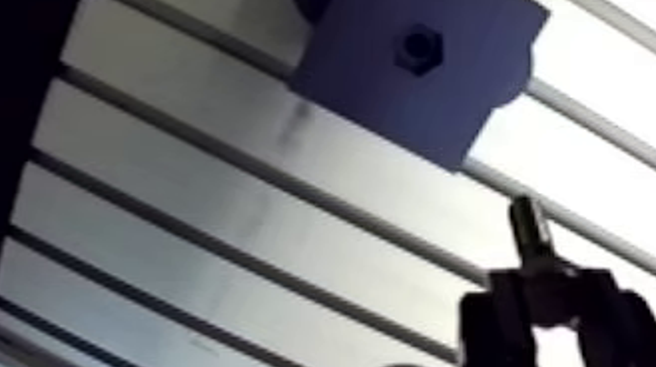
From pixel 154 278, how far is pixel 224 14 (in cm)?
14.8

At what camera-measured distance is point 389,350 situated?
41.4 centimetres

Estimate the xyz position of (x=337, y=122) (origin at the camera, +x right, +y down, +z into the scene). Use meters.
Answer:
(0.005, -0.029, 0.371)

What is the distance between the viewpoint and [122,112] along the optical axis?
37.9cm

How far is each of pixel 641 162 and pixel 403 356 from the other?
166mm

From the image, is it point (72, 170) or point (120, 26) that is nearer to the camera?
point (120, 26)

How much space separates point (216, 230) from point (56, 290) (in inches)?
4.23

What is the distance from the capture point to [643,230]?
0.376 metres

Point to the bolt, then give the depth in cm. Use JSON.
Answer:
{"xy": [531, 232], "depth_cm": 19.1}

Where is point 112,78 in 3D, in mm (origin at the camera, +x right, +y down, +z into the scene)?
(-108, -53, 372)

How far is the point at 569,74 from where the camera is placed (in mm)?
352

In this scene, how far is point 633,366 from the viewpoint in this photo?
0.129 meters

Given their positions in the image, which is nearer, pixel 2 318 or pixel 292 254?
pixel 292 254

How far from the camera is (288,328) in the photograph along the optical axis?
1.357ft

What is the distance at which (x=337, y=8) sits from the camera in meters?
0.281

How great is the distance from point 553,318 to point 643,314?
2.6 cm

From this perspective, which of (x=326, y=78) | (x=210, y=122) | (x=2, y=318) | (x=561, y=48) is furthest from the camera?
(x=2, y=318)

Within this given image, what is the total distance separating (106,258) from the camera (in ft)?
1.339
